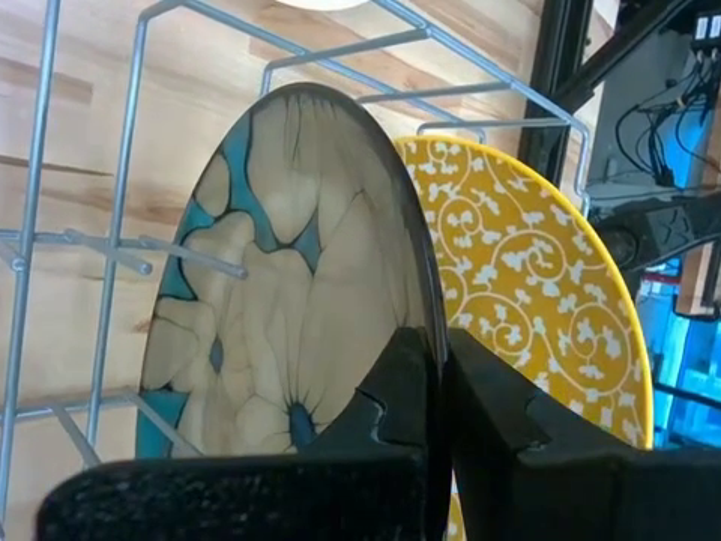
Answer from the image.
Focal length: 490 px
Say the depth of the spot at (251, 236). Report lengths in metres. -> 0.177 metres
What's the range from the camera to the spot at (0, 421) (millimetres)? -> 258 millimetres
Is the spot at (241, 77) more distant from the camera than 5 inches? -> Yes
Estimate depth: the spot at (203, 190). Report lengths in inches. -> 7.9 inches
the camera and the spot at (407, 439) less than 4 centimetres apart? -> No
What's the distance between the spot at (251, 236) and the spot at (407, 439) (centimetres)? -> 12.8 centimetres
